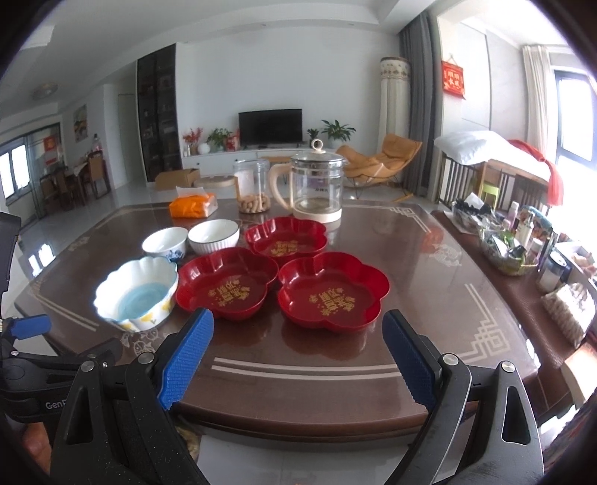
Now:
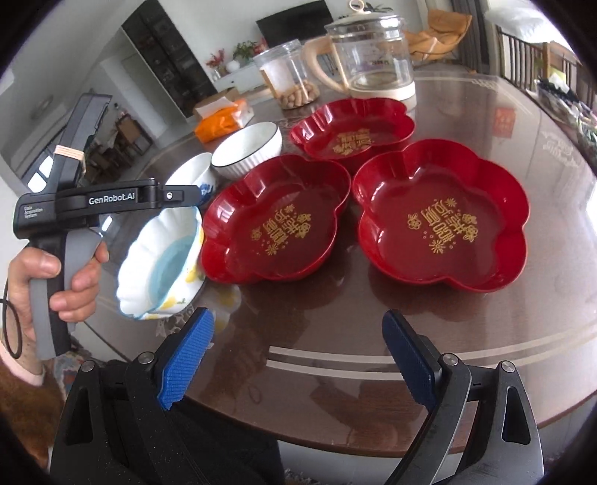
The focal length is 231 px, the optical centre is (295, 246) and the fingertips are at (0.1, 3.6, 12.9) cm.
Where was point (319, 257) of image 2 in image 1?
[253, 305]
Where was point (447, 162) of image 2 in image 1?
[342, 266]
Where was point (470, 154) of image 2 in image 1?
[358, 262]
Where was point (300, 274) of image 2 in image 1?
[241, 315]
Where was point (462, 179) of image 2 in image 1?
[351, 277]
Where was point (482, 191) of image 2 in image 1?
[363, 284]
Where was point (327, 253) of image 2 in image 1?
[259, 306]
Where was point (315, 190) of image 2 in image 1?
[254, 274]
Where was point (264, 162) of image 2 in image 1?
[225, 248]
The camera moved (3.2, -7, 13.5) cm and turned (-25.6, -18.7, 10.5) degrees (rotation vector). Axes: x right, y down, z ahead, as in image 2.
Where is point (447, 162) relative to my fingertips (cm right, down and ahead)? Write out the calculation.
Same point in image 1: (342, 266)
Lens distortion: too large to triangulate
Depth by eye ≈ 20.2 cm
Right of the camera ≈ 16.8 cm
Down from the camera ≈ -9.4 cm
Offset = (right, down, depth) − fingertips = (16.8, -9.4, 20.2) − (0.1, 3.6, 12.9) = (16.7, -13.0, 7.3) cm
Between the fingers? no
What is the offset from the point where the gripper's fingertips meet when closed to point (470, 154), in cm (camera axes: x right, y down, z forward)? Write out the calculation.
Same point in image 1: (358, 262)
Lens distortion: too large to triangulate
Depth by eye ≈ 17.6 cm
Right of the camera ≈ 18.5 cm
Down from the camera ≈ -9.7 cm
Offset = (right, down, depth) − fingertips = (18.5, -9.7, 17.6) − (0.1, 3.6, 12.9) = (18.4, -13.3, 4.7) cm
Between the fingers? no
